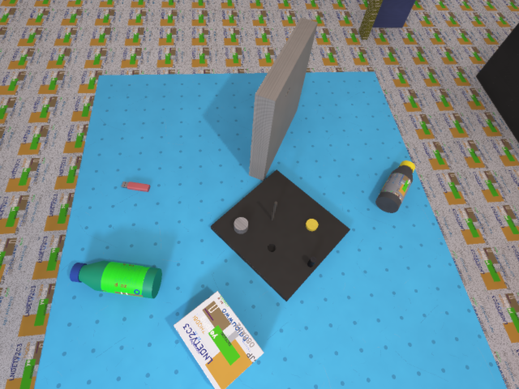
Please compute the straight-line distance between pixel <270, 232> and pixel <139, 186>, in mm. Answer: Approximately 269 millimeters
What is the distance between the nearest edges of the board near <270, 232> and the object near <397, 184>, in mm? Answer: Approximately 85 millimeters
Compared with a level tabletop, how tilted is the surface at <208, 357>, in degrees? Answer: Approximately 0 deg
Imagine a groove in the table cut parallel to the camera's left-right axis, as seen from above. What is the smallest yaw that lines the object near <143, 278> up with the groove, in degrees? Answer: Approximately 7 deg
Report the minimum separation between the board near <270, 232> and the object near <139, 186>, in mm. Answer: Approximately 146 millimeters
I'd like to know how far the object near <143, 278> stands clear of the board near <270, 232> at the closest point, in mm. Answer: Approximately 113 millimeters
